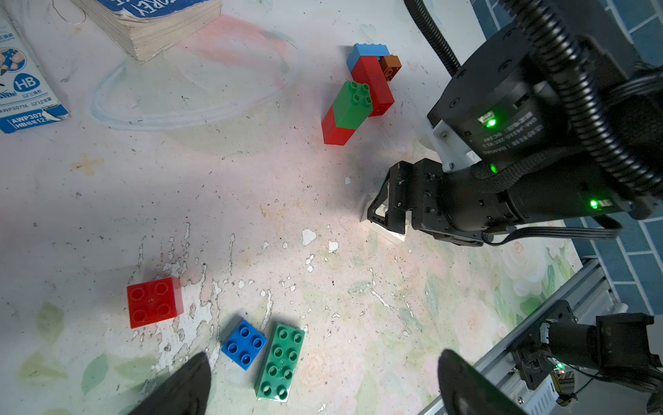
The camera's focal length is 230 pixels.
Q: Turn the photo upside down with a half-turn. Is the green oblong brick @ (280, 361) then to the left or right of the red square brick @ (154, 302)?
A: Left
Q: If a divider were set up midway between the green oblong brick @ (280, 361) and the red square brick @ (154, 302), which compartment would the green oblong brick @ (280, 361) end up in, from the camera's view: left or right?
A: Right
